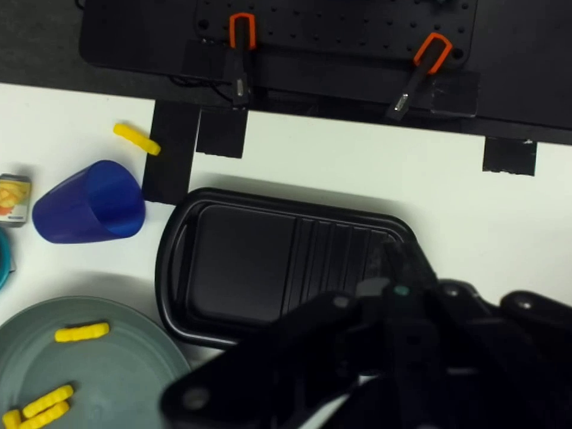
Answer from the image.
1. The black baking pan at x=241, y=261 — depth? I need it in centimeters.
~44.7 centimeters
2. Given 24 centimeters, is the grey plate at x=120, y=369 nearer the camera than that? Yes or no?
no
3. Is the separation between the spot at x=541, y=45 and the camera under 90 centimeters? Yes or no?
yes
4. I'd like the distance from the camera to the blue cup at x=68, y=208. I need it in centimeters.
~41.7 centimeters
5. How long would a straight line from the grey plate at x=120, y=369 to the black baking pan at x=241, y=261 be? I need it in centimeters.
~17.0 centimeters
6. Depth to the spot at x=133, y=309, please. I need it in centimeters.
~43.5 centimeters
